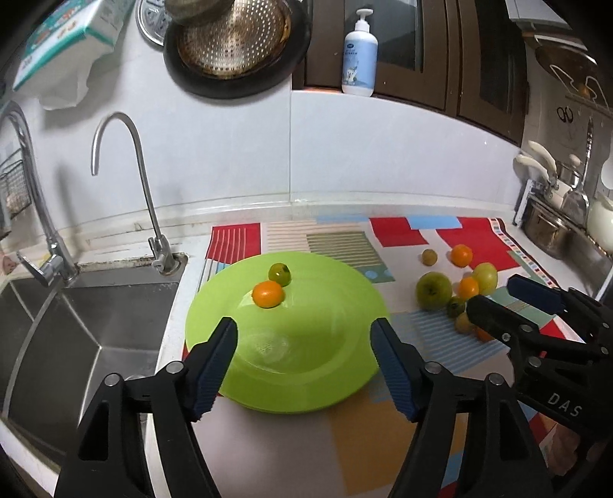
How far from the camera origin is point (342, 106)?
13.18 inches

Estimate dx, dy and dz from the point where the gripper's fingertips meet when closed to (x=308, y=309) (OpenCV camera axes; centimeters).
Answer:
(0.6, 2.3, 13.9)

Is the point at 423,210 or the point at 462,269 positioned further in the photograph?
the point at 423,210

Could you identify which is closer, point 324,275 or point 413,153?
point 324,275

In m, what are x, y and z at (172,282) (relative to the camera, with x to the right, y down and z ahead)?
(-0.209, 0.035, 0.334)

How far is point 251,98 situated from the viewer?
305 mm

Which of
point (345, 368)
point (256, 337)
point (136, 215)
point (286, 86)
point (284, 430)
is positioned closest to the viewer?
point (284, 430)

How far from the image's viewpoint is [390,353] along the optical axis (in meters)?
0.087

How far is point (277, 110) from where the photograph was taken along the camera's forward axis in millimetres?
326

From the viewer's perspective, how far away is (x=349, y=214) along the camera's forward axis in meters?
0.445

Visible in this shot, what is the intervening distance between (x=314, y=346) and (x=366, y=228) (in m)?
0.269

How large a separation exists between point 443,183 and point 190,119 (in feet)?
1.737

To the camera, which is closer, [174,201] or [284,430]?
[284,430]

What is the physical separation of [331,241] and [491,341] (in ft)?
0.975

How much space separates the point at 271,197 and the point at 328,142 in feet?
0.471

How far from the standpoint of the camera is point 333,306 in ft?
0.897

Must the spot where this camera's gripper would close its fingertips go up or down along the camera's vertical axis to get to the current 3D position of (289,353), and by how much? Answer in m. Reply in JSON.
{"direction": "down", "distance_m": 0.058}

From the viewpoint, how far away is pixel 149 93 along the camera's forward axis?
0.254 meters

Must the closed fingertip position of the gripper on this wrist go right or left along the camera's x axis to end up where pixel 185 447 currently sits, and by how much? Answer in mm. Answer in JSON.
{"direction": "left", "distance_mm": 30}

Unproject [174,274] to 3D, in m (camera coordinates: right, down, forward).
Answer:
(-0.212, 0.023, 0.347)

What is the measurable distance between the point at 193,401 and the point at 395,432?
0.182m

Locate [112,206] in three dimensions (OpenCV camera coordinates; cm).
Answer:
(-39.0, -11.0, 35.5)

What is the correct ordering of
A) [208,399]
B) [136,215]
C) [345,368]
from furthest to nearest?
[136,215] > [345,368] > [208,399]

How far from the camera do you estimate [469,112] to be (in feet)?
1.325

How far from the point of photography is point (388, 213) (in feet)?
1.497

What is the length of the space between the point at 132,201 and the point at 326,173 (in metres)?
0.382

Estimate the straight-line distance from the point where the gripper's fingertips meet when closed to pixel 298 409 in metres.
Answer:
0.091
